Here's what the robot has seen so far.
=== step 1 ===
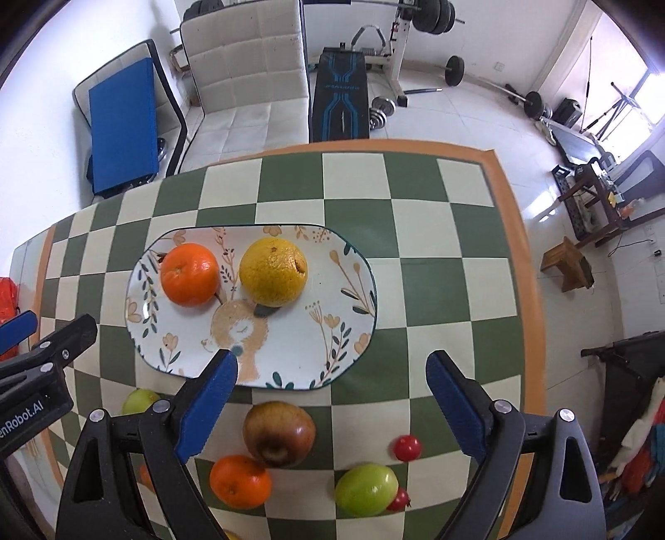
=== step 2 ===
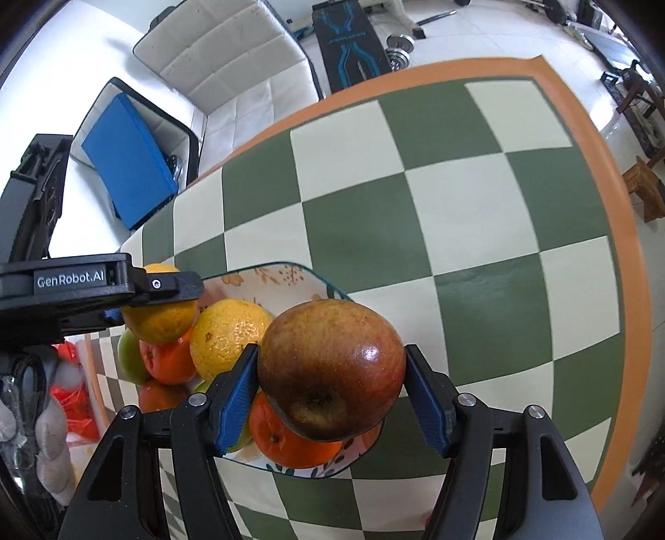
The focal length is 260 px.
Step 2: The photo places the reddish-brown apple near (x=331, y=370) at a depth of 86 mm.
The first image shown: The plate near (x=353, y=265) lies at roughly 247 mm from the camera.
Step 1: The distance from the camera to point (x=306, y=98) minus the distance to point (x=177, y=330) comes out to 500 mm.
